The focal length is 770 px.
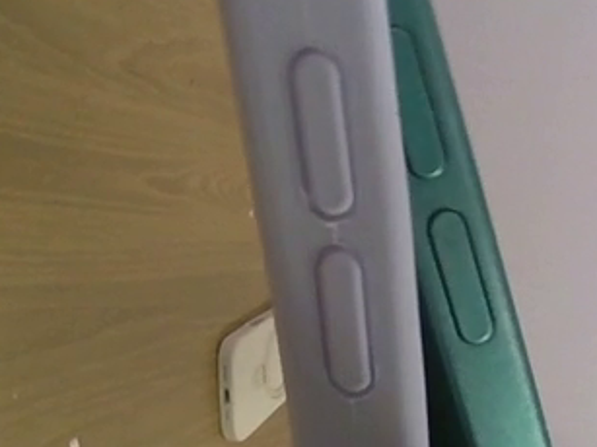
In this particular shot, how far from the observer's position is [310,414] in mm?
65

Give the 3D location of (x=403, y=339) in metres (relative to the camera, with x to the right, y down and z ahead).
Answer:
(0.009, 0.010, 0.063)

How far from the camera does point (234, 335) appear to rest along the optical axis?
522 millimetres

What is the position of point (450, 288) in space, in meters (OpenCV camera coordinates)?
(0.015, 0.006, 0.072)

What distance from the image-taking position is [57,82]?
1.182 ft

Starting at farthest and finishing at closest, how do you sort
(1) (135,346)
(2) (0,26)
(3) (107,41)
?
(1) (135,346)
(3) (107,41)
(2) (0,26)

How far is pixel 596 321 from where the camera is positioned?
668mm

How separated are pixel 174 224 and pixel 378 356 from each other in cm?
40.0

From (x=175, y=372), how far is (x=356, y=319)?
41.5cm

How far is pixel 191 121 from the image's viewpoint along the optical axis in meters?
0.471

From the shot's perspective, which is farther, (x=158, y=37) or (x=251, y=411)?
(x=251, y=411)

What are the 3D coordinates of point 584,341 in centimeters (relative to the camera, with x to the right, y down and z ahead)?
(26.1, 10.7, 67.2)

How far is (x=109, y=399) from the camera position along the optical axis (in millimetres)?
403

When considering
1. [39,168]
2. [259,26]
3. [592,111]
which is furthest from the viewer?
[592,111]

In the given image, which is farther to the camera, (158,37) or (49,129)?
(158,37)

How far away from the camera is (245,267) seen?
54.6 centimetres

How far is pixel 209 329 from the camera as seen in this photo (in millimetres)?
500

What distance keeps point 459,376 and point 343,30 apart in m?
0.034

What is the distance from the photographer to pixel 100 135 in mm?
389

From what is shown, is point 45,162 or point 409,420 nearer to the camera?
point 409,420

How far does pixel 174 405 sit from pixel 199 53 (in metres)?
0.212

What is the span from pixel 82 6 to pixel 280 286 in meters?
0.343

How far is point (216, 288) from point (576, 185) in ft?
1.175
